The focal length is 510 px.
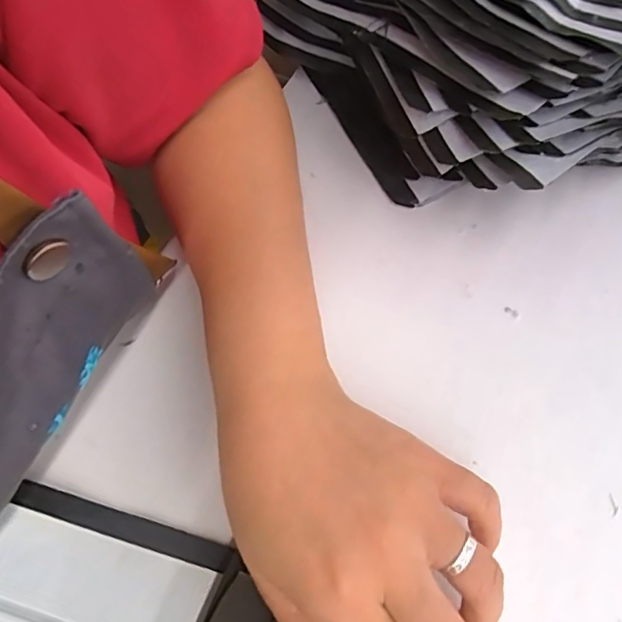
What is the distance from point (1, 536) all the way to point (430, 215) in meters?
0.256

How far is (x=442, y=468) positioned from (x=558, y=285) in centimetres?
12.6

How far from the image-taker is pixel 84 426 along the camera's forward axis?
0.271 m

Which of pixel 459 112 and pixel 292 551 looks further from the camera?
pixel 459 112

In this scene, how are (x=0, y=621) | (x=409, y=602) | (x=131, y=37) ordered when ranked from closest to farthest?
(x=409, y=602)
(x=131, y=37)
(x=0, y=621)

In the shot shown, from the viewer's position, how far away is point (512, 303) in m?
0.261

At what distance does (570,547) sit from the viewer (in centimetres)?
21.1

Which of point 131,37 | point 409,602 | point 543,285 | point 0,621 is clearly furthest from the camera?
point 543,285

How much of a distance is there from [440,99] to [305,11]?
0.135 metres

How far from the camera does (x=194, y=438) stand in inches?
10.52

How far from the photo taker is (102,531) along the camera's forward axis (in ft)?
0.799

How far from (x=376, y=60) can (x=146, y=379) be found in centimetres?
21.7

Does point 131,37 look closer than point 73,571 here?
Yes

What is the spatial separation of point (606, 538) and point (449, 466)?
0.260 ft

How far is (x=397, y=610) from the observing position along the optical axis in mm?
170

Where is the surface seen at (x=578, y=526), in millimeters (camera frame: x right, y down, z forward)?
(116, 91, 213)

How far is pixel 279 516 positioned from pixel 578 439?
143 mm

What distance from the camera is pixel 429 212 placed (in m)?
0.296

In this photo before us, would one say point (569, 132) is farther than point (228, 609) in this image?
Yes

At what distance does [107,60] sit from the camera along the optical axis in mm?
194

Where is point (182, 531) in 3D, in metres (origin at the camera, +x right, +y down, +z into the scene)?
(-0.053, 0.094, 0.242)

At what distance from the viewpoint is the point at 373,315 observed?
0.285m

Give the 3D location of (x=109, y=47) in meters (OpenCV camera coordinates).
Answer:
(-0.074, -0.099, 0.192)
